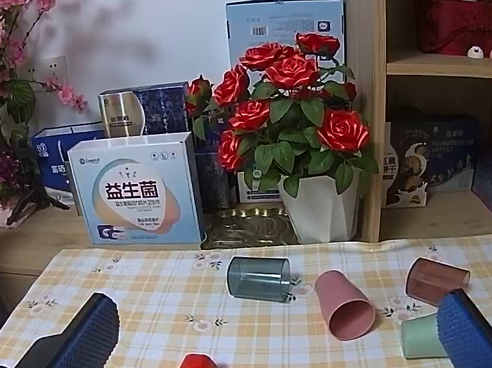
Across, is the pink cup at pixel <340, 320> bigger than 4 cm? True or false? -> true
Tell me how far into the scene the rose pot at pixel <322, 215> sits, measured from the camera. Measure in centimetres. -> 73.7 cm
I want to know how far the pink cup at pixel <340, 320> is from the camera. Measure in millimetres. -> 566 mm
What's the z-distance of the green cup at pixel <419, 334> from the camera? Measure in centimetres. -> 46.9 cm
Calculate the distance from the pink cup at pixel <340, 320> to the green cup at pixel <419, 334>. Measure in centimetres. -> 13.3 cm
